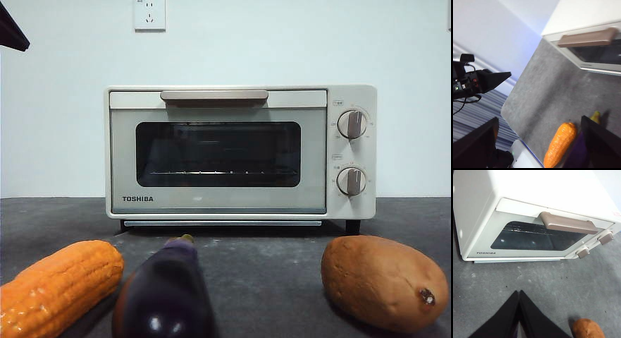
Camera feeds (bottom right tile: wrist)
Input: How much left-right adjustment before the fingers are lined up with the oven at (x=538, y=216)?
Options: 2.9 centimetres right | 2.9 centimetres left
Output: 2.9 centimetres right
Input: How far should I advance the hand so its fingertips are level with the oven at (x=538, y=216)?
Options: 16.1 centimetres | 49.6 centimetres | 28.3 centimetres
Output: 16.1 centimetres
